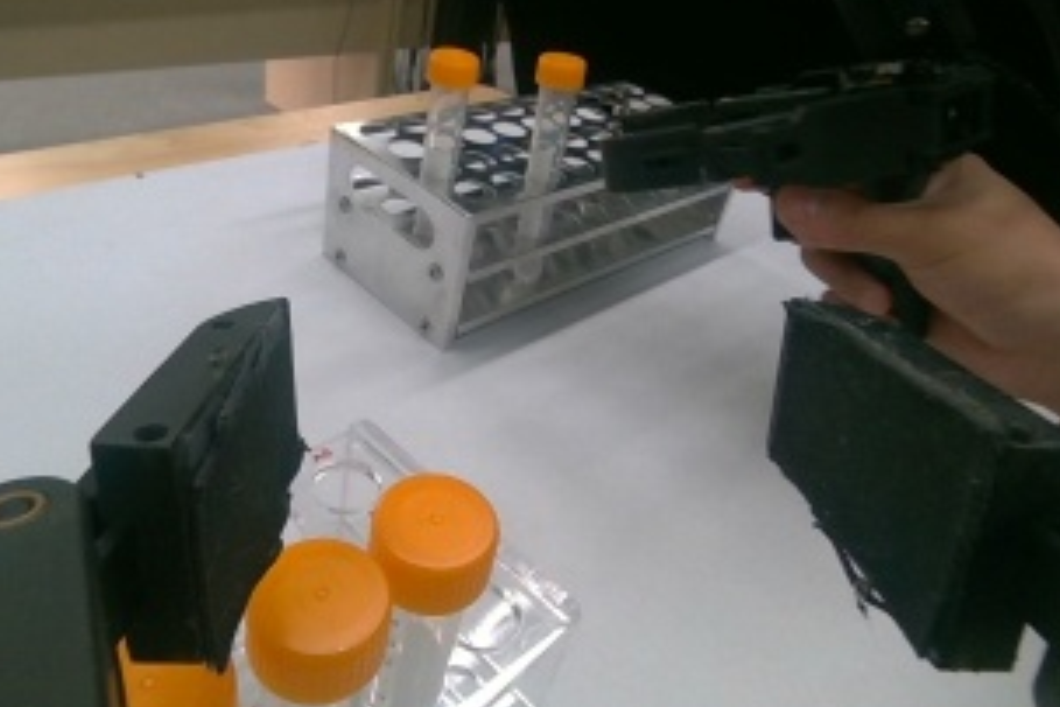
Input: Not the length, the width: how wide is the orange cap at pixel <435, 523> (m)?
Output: 0.019
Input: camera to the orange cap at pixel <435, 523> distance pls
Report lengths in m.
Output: 0.121
